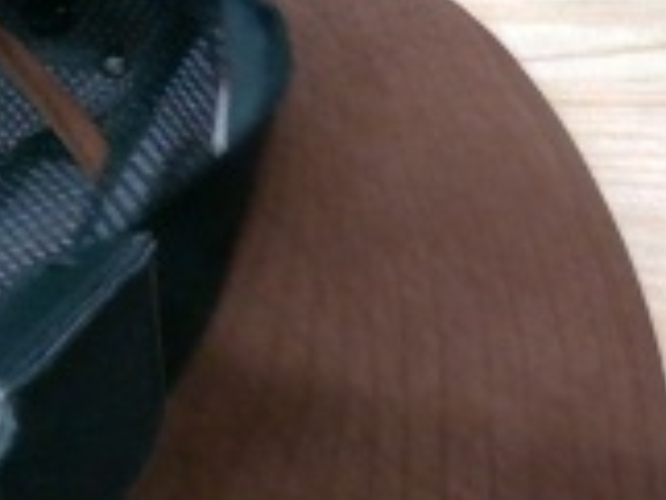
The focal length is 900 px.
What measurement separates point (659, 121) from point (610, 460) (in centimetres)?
10.0

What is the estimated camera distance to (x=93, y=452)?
0.083 metres

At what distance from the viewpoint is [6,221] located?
0.209 metres

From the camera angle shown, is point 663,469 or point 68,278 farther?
point 663,469

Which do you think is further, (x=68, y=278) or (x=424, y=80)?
(x=424, y=80)

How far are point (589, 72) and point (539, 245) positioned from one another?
7.2 centimetres

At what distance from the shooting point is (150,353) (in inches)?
3.80

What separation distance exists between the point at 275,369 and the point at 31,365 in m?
0.096

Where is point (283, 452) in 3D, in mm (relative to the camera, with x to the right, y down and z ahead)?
(-8, 35, 158)

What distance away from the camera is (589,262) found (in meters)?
0.190

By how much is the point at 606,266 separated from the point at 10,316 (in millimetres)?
138

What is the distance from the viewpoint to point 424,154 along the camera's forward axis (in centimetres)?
20.5

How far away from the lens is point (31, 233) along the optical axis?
20.6cm

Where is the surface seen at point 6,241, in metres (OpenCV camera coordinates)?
(-0.071, -0.002, 0.205)

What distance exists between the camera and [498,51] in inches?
9.49

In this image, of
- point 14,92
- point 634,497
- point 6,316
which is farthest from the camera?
point 14,92

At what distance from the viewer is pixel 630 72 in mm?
236

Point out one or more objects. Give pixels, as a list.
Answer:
- thin brown strap [14, 51]
